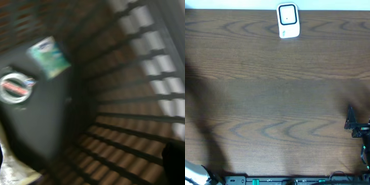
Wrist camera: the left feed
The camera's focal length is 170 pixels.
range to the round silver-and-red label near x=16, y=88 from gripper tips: 283mm.
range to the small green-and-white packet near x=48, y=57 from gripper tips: 307mm.
